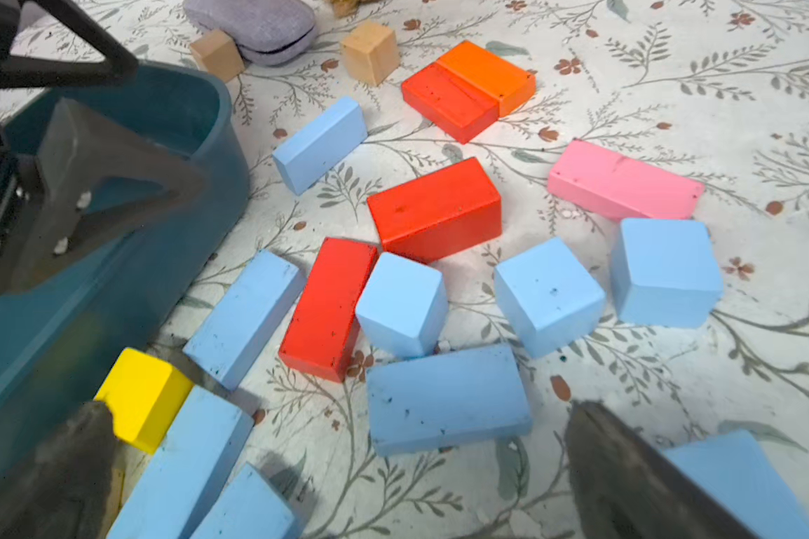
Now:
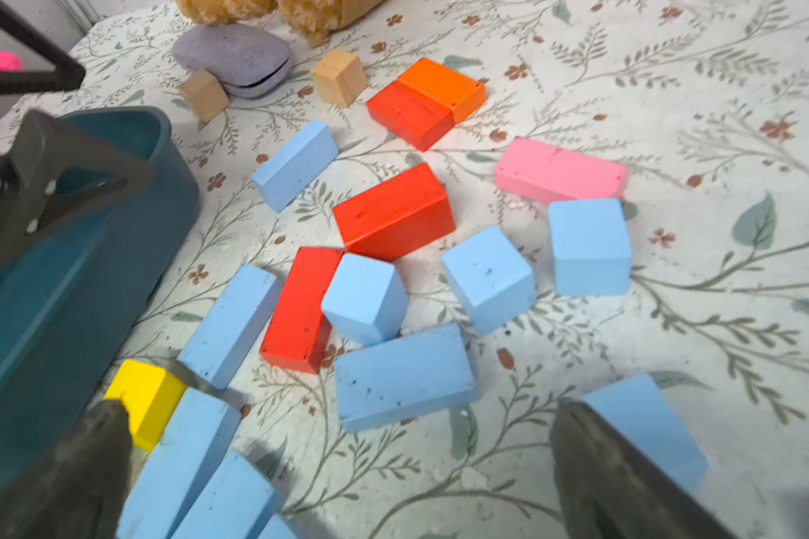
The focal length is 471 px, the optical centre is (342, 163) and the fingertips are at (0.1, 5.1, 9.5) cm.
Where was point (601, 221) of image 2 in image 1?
[686, 247]
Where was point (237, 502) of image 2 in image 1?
[252, 526]
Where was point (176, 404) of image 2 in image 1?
[181, 403]
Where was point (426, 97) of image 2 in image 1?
[470, 84]
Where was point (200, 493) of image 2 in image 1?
[209, 511]
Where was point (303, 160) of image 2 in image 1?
[330, 141]
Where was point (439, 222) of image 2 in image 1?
[486, 225]
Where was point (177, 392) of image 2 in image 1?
[183, 390]
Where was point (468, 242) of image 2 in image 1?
[527, 254]
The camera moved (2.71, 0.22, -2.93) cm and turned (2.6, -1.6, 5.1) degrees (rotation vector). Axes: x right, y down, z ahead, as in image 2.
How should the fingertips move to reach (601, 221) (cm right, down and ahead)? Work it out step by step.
Same point in image 1: (686, 247)
Lens distortion: small
Corrected for the turn = (686, 247) rotated by (-2.6, 1.6, -5.1) degrees = (717, 239)
Disparity in x = 717 - 601 = 116 px
Pixels from centre = 717 - 342 = 375 px
Depth = (focal length * move right - pixels from centre * move ahead) / disparity = (471 * 2.71 - 375 * (-2.93)) / 116 = (1276.41 - (-1098.75)) / 116 = 2375.16 / 116 = 20.5 cm
Right of the camera = (x - centre x) * depth / focal length = (601 - 342) * 20.5 / 471 = 11.3 cm
Down from the camera = (y - centre y) * depth / focal length = (221 - 163) * 20.5 / 471 = 2.5 cm
Offset = (right, down, depth) - fingertips = (11.3, 2.5, 20.5) - (0.1, 5.1, 9.5) = (11.2, -2.6, 11.0) cm
Is that point where the fingertips would close? no
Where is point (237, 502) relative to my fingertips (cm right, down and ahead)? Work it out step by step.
Same point in image 1: (252, 526)
Lens distortion: small
Corrected for the turn = (252, 526) rotated by (-2.6, 1.6, -5.1) degrees = (297, 566)
Disparity in y = 566 - 502 = 64 px
Pixels from centre = 566 - 163 = 403 px
Depth = (focal length * move down - pixels from centre * move ahead) / disparity = (471 * 0.22 - 403 * (-2.93)) / 64 = (103.62 - (-1180.79)) / 64 = 1284.41 / 64 = 20.1 cm
Right of the camera ≈ -4.5 cm
Down from the camera ≈ 13.6 cm
Offset = (right, down, depth) - fingertips = (-4.5, 13.6, 20.1) - (0.1, 5.1, 9.5) = (-4.6, 8.5, 10.6) cm
Is that point where the fingertips would close? no
